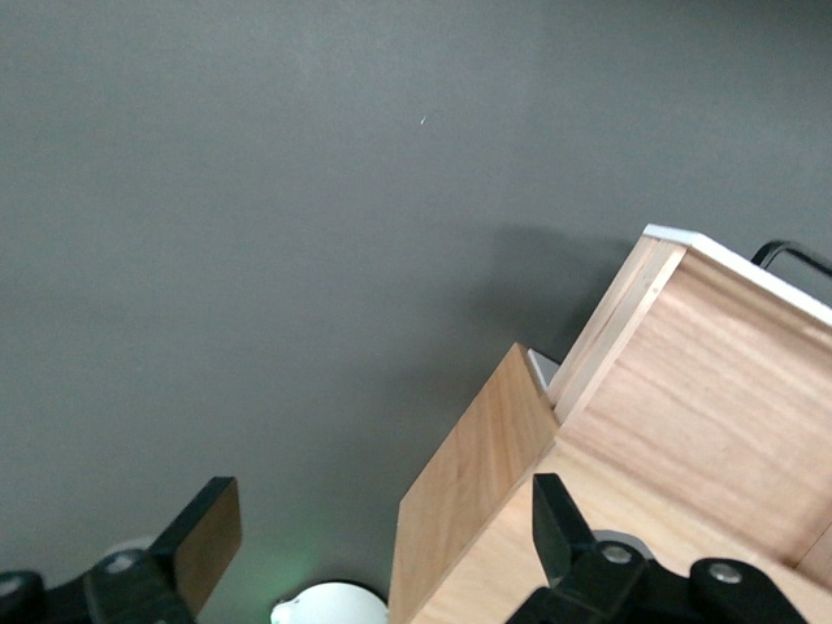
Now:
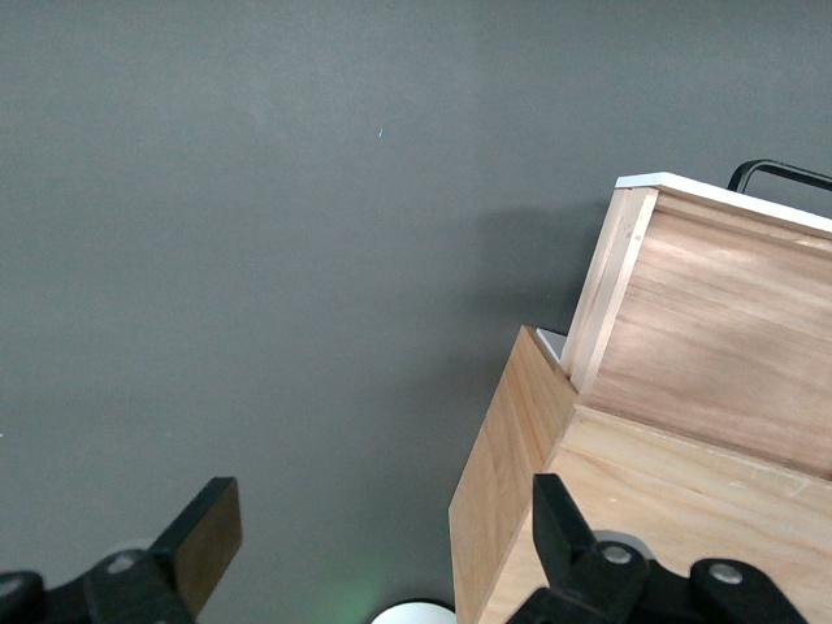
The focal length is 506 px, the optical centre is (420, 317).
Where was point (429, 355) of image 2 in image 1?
[418, 350]
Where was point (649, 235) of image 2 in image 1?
[665, 289]
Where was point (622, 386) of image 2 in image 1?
[600, 426]
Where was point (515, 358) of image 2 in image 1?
[501, 372]
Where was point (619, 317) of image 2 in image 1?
[616, 361]
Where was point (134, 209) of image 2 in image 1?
[155, 136]
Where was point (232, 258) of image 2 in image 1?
[244, 208]
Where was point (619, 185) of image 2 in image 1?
[647, 232]
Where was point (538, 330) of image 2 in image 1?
[530, 351]
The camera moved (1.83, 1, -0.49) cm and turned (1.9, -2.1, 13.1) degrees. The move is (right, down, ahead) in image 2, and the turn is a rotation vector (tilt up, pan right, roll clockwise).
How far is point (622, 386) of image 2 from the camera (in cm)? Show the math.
Match in image 1: (600, 426)
Lens distortion: small
Without the rotation = (600, 426) rotated by (-1.9, 2.1, -13.1) degrees = (645, 398)
Shift in x = 645 - 622 = 23 px
Pixels from centre = 645 - 420 = 225 px
Depth = (focal length × move right - pixels from centre × move ahead) / shift = (506 × 1.83 - 225 × (-0.49)) / 23 = (925.98 - (-110.25)) / 23 = 1036.23 / 23 = 45.1 cm
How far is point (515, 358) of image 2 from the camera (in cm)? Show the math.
Match in image 1: (501, 372)
Lens distortion: small
Without the rotation = (501, 372) rotated by (-1.9, 2.1, -13.1) degrees = (533, 367)
Shift in x = 533 - 515 = 18 px
Pixels from centre = 533 - 420 = 113 px
Depth = (focal length × move right - pixels from centre × move ahead) / shift = (506 × 1.83 - 113 × (-0.49)) / 18 = (925.98 - (-55.37)) / 18 = 981.35 / 18 = 54.5 cm
